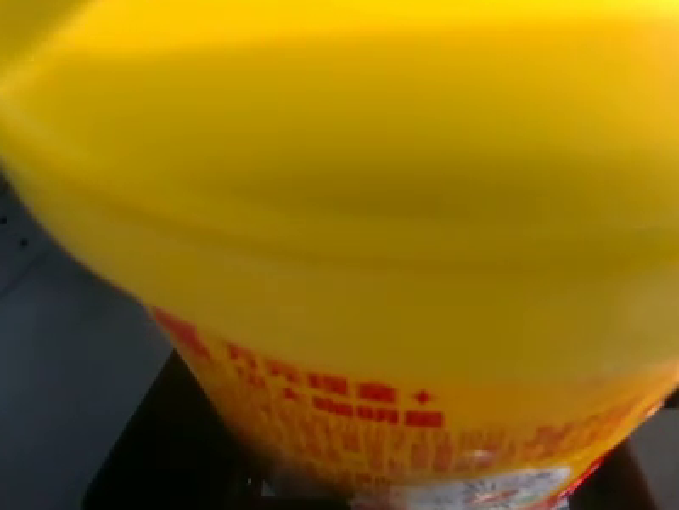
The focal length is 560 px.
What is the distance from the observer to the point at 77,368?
0.325 m

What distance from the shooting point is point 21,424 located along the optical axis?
307mm

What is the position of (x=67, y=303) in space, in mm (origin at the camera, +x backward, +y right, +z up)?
(-350, -169, -30)

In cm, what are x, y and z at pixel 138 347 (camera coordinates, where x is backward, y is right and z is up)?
(-33.0, -11.8, -5.5)

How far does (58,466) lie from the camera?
29.2cm

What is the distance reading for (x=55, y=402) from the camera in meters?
0.313

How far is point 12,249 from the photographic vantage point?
1.172 ft

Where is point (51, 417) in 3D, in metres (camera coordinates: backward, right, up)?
(-0.308, -0.157, -0.089)

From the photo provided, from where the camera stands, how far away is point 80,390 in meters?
0.316

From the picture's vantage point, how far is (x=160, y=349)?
329 mm

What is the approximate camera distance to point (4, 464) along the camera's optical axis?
0.295m

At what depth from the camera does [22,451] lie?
29.8 centimetres
